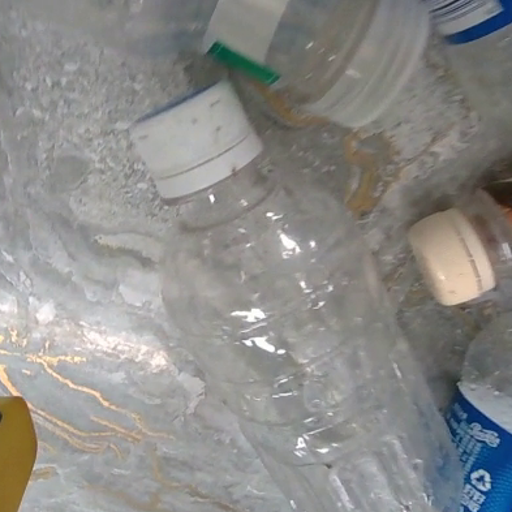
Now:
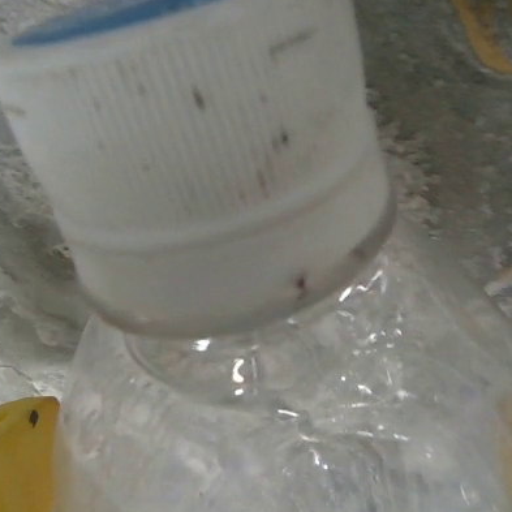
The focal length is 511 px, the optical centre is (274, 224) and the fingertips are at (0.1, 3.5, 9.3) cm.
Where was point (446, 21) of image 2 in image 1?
[264, 104]
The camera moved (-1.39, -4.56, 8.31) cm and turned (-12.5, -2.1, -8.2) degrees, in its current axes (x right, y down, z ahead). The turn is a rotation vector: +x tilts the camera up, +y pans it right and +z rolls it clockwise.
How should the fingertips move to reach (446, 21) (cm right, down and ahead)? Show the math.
In image 1: (264, 104)
Lens distortion: small
Without the rotation = (264, 104) rotated by (12.5, 2.1, 8.2) degrees = (310, -21)
Parallax in x = 310 - 446 = -136 px
Pixels from centre = 310 - 274 = 36 px
Depth = (focal length * move right - pixels from centre * move ahead) / parallax = (511 * (-1.39) - 36 * 8.31) / (-136) = (-710.29 - 299.16) / (-136) = -1009.45 / (-136) = 7.4 cm
Right of the camera = (x - centre x) * depth / focal length = (446 - 274) * 7.4 / 511 = 2.5 cm
Down from the camera = (y - centre y) * depth / focal length = (21 - 224) * 7.4 / 511 = -2.9 cm
From the fingertips = (right, down, depth) - fingertips = (2.5, -2.9, 7.4) - (0.1, 3.5, 9.3) = (2.4, -6.4, -1.9) cm
Between the fingers? no
